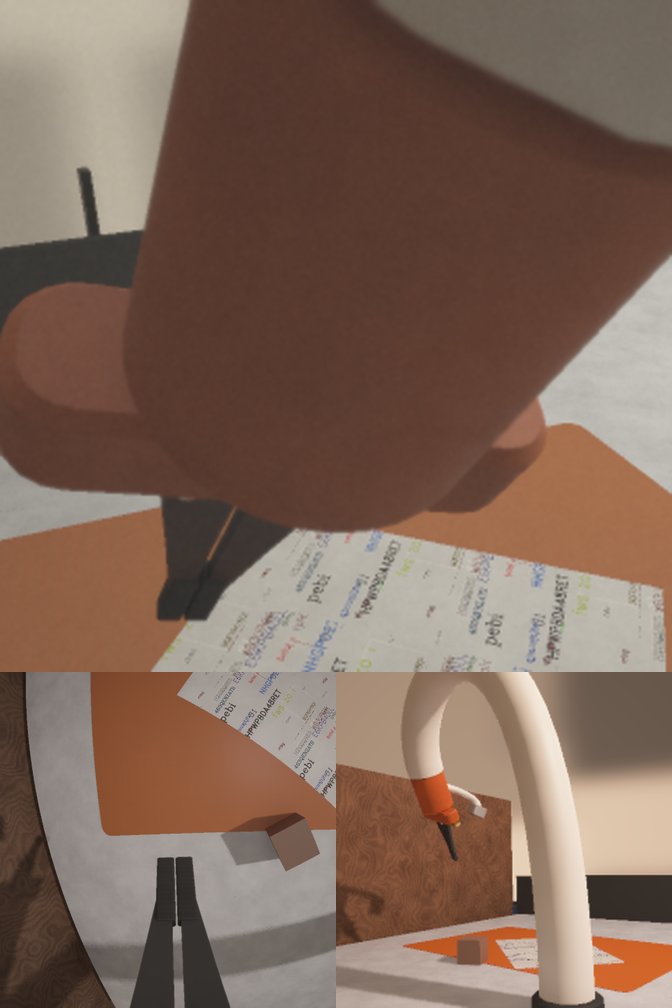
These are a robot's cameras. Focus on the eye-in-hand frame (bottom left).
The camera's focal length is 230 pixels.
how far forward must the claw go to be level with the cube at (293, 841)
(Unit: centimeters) 9.4 cm.
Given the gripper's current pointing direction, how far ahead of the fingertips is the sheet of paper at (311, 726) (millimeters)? 195 mm.
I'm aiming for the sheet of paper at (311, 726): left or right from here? Right.
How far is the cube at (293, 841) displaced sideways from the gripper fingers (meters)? Right: 0.133 m.
